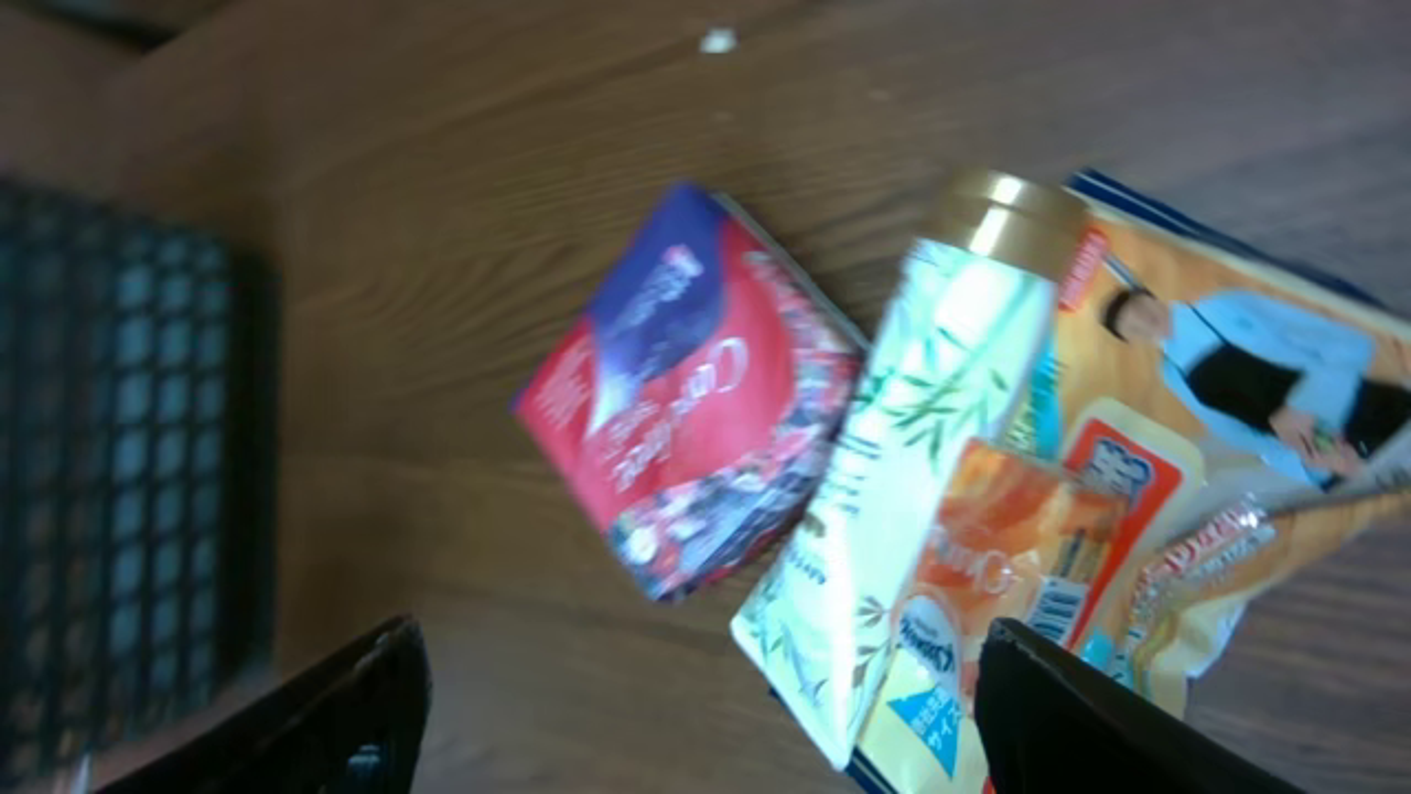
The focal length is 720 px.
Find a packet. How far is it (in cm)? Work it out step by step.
Position in the image: (684, 400)
Endpoints: (599, 531), (795, 267)
Size in the image = √((795 - 599)² + (531 - 267)²) = 329 px
Physical size ≈ 13.1 cm
Depth = focal length × physical size / size in the image = 720 × 13.1 / 329 = 28.7 cm
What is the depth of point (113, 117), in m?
0.720
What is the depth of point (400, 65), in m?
0.468
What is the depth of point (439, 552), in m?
0.432
